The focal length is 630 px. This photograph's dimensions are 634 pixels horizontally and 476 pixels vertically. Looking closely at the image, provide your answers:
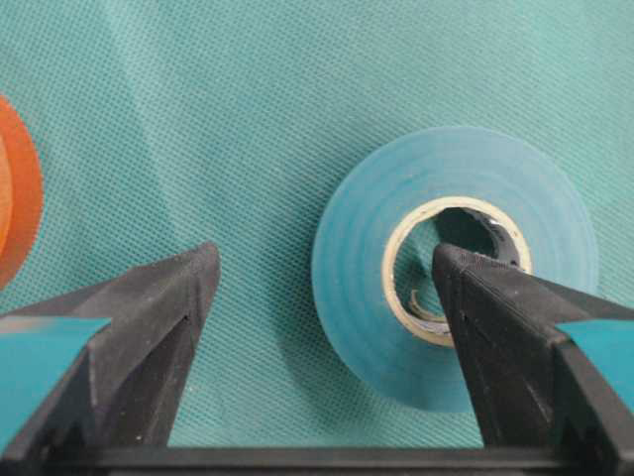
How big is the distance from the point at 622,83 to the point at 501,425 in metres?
0.11

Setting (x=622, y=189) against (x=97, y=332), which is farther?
(x=622, y=189)

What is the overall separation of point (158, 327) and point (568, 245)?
10.1cm

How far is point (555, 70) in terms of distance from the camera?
0.17m

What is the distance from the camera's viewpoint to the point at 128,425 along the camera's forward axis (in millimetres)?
124

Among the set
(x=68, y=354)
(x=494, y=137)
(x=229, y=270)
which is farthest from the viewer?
(x=229, y=270)

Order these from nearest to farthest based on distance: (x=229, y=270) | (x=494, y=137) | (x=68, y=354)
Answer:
(x=68, y=354), (x=494, y=137), (x=229, y=270)

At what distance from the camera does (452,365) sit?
15.6 cm

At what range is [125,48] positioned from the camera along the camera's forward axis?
169 millimetres

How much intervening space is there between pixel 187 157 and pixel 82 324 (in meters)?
0.08

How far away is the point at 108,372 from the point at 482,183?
0.319 ft

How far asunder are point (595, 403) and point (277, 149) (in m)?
0.11

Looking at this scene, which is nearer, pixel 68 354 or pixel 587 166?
pixel 68 354

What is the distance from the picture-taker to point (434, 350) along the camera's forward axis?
0.511ft

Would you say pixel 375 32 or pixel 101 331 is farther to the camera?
pixel 375 32

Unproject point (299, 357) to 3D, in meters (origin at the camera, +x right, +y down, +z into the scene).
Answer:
(-0.002, 0.035, 0.176)

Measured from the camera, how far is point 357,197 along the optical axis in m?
0.15

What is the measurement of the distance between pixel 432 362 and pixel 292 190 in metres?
0.06

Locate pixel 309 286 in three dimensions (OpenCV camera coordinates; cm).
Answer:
(0.1, 1.4, 17.5)

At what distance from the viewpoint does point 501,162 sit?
0.505 feet

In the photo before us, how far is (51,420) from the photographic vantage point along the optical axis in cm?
8.9

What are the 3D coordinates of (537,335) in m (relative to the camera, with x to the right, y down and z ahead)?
(0.035, 0.015, 0.095)

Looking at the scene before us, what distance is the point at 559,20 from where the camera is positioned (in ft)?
0.57
